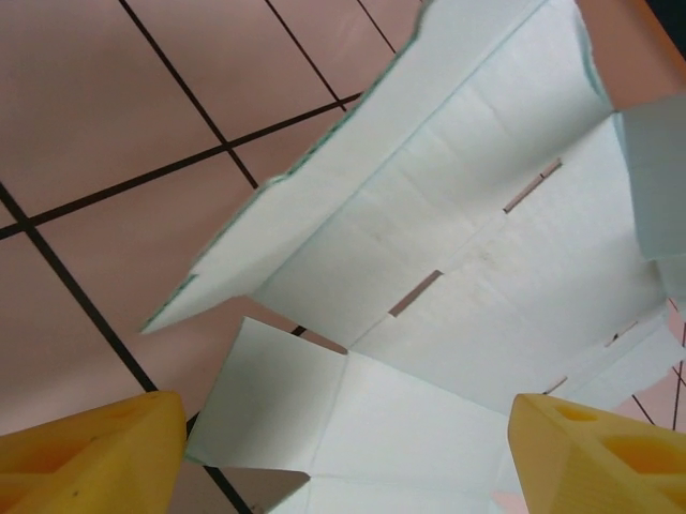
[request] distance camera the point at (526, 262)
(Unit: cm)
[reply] I'd estimate 13.8 cm.
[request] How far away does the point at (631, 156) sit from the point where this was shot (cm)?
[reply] Looks like 11.8 cm.
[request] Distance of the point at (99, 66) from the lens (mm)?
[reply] The point at (99, 66) sits about 200 mm away.
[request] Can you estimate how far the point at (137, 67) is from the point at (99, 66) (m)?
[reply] Somewhere around 0.018 m.
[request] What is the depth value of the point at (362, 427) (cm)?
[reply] 14.5 cm.
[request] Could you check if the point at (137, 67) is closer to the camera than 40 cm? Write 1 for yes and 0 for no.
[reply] 1
